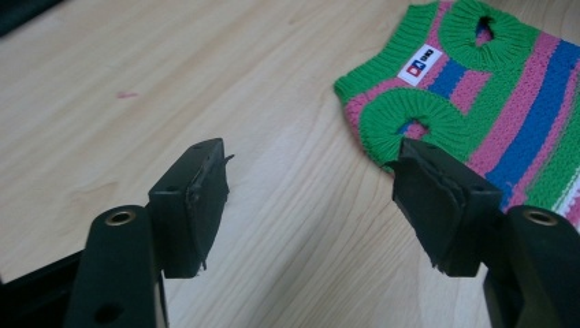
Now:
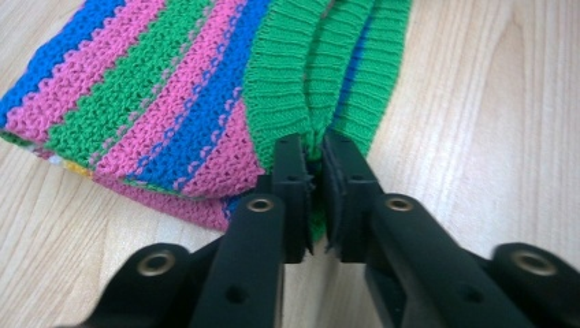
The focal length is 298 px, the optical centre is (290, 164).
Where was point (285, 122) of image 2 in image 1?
out of view
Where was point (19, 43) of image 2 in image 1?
[328, 61]
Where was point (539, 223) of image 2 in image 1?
out of view
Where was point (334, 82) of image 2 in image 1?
out of view
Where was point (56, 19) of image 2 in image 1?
[358, 52]
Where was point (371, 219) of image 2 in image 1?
on the gripper
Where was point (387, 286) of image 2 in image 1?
on the gripper
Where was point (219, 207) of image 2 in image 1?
hidden
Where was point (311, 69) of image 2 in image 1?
out of view
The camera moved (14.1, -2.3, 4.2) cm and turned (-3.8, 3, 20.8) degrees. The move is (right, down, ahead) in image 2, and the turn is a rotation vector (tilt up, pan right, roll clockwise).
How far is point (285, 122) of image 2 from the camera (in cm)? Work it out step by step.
Same point in image 1: out of view, so can't triangulate
Estimated depth: about 9.7 cm
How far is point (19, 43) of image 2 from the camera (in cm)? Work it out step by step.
Same point in image 1: (328, 61)
Lens distortion: small
With the camera's turn undone = (328, 61) rotated by (3.8, -3, -20.8) degrees = (270, 35)
Parallax in x = 270 - 19 = 251 px
Pixels from centre = 270 - 290 = -20 px
Depth = (focal length * move right - pixels from centre * move ahead) / parallax = (298 * 14.1 - (-20) * 4.2) / 251 = (4201.8 - (-84)) / 251 = 4285.8 / 251 = 17.1 cm
